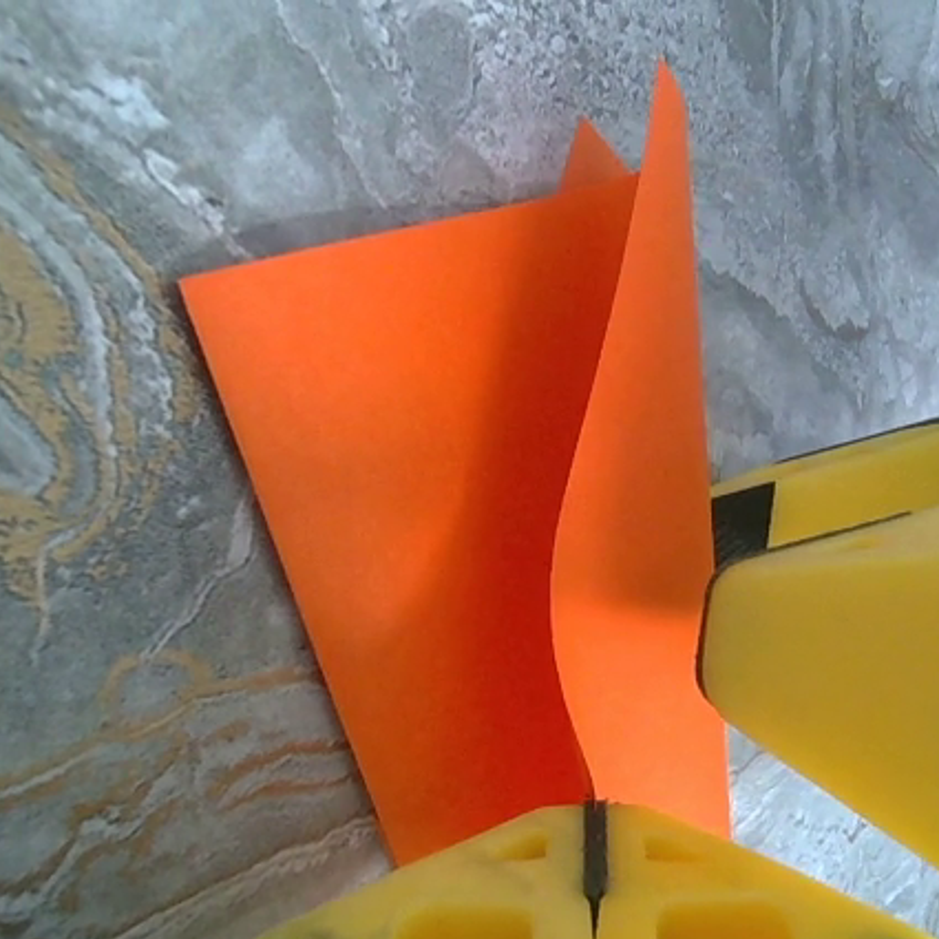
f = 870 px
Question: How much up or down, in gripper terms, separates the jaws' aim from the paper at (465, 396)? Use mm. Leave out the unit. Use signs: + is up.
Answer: 42

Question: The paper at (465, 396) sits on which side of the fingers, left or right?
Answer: left

